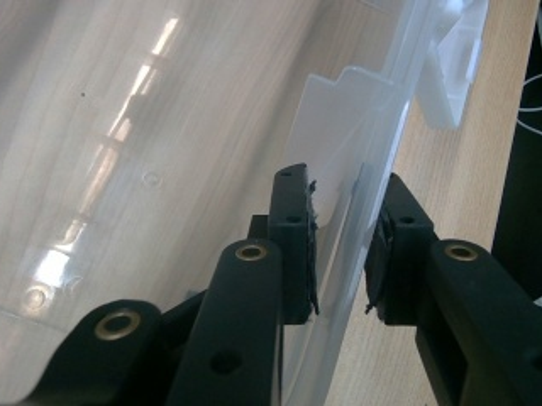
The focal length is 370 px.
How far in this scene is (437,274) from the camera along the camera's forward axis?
0.064m

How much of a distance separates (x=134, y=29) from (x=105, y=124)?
0.053 metres

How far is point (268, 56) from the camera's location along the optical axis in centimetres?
19.4

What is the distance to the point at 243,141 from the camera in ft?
0.600

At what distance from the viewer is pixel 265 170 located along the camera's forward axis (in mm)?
181

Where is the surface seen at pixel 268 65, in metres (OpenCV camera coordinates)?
(-0.001, -0.072, 0.193)

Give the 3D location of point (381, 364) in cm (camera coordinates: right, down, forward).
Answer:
(5.1, 7.4, 16.4)

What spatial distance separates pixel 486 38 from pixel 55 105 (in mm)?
239

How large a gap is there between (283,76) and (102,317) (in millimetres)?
158

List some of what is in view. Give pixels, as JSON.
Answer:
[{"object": "clear wall", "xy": [371, 109]}]

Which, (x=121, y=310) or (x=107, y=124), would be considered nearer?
(x=121, y=310)

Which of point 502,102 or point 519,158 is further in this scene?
point 519,158

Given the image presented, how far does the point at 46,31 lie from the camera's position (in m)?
0.187

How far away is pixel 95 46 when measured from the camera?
7.38 inches

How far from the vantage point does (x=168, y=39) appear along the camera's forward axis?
191 mm

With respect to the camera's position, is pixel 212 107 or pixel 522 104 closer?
pixel 212 107

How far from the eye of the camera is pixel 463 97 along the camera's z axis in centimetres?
13.7

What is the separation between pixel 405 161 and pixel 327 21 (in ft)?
0.296
